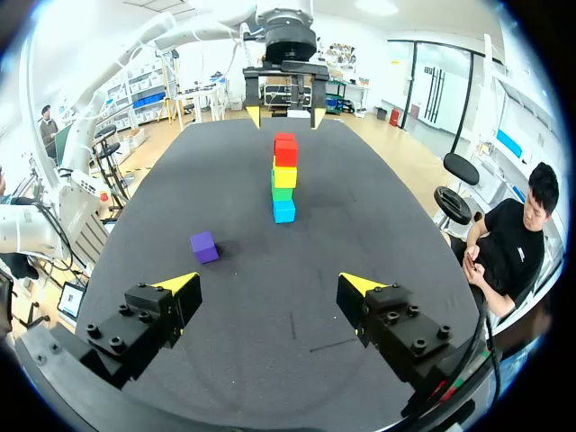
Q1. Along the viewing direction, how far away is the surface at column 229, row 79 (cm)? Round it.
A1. 328 cm.

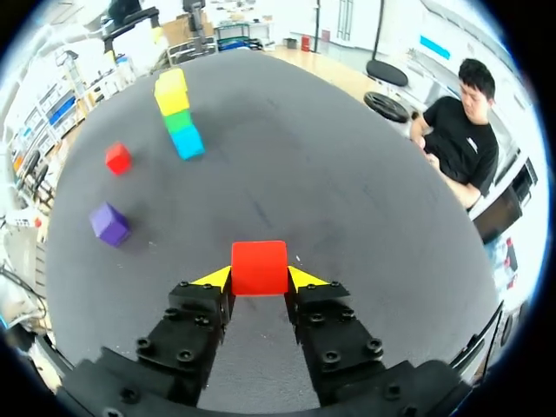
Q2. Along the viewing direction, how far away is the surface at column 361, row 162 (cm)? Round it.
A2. 20 cm.

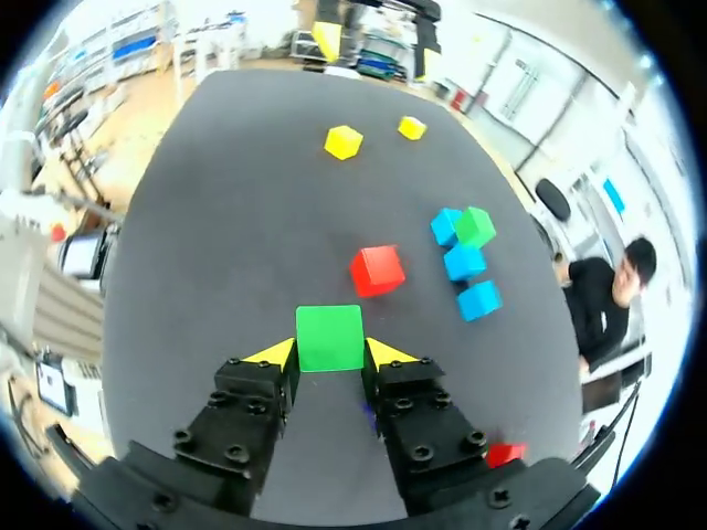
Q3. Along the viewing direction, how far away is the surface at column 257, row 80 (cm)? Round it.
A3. 35 cm.

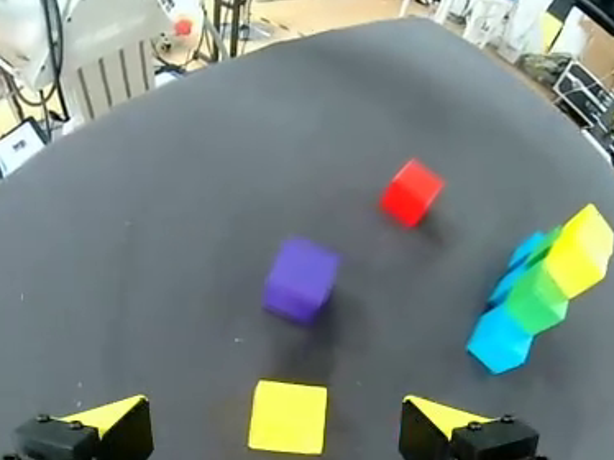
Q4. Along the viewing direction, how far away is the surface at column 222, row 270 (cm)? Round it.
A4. 19 cm.

